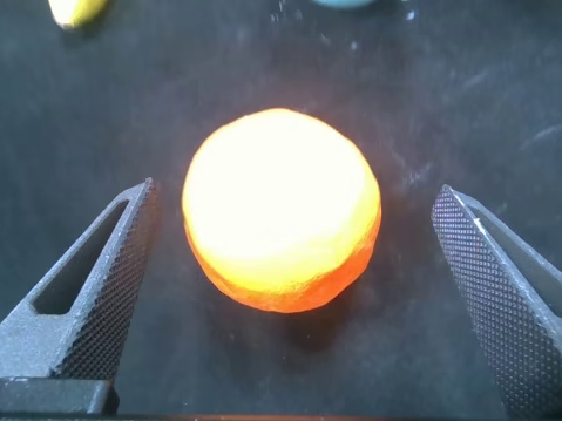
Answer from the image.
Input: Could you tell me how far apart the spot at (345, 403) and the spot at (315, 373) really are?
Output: I'd say 0.017 m.
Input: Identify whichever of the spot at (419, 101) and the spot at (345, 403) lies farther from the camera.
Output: The spot at (419, 101) is more distant.
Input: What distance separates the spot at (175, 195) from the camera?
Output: 0.188 m from the camera.
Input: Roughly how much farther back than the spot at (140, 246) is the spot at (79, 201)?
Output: About 0.084 m further away.
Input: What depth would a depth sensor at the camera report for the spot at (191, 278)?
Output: It's 0.175 m away.
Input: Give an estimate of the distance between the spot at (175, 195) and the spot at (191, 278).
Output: ~0.043 m
